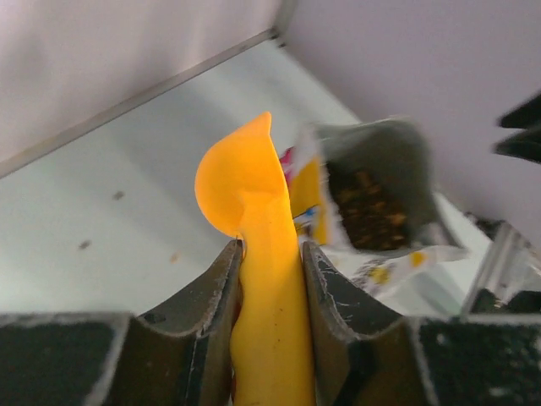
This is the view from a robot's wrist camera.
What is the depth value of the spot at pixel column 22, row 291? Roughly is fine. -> The range from the camera to the spot at pixel column 22, row 291 is 479 mm.
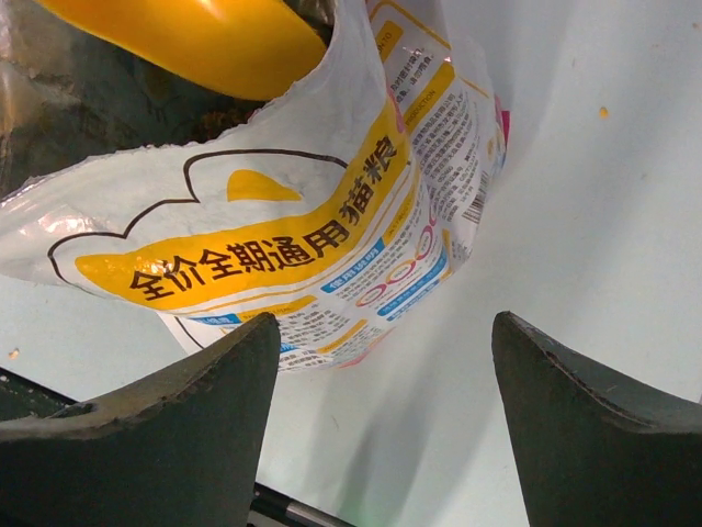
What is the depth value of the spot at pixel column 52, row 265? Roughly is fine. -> The range from the camera to the spot at pixel column 52, row 265 is 198 mm.
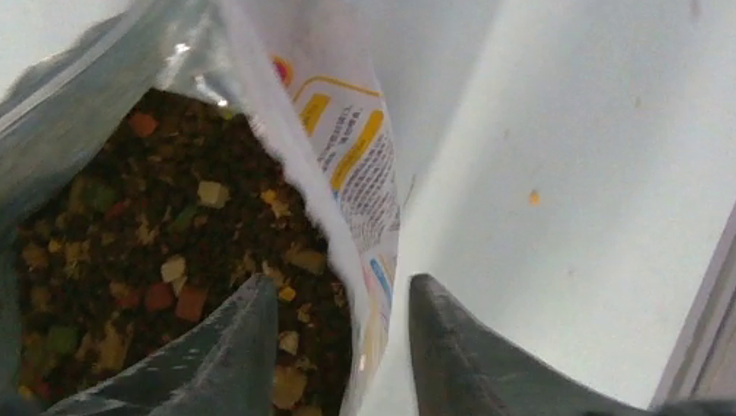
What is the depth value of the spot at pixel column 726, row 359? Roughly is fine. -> The range from the camera to the spot at pixel column 726, row 359 is 549 mm.
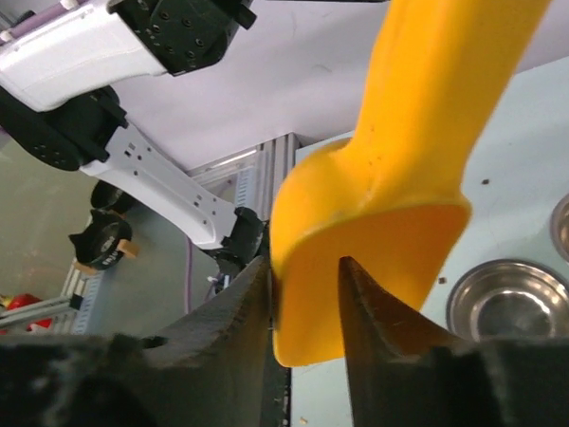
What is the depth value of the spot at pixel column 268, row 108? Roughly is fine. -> The range from the camera to the spot at pixel column 268, row 108 is 808 mm.
